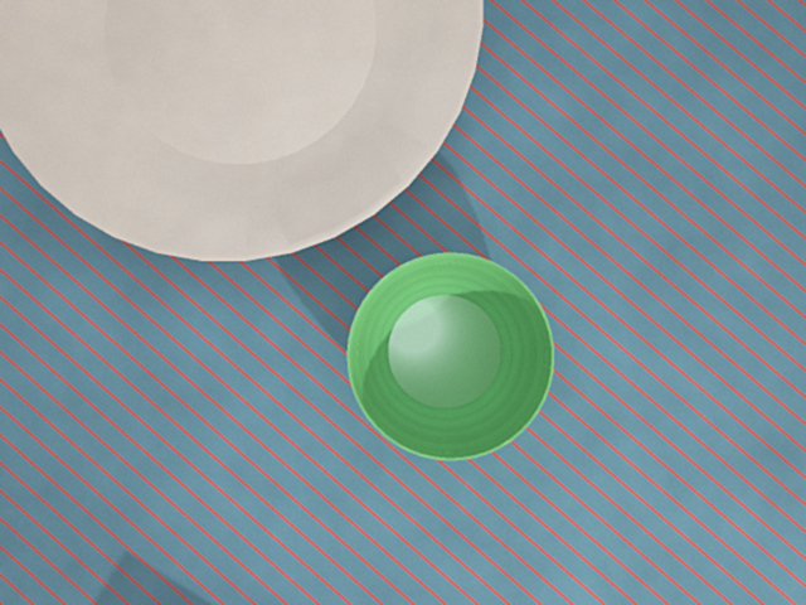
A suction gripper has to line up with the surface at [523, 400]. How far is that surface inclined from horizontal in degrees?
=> 70 deg
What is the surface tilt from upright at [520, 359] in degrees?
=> 33 deg
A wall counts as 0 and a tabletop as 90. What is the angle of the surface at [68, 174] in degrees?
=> 63 deg
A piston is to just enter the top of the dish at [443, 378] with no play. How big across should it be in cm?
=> 8.6 cm
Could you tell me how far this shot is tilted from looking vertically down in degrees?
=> 2 deg
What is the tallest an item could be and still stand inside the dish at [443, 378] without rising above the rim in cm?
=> 3.5 cm
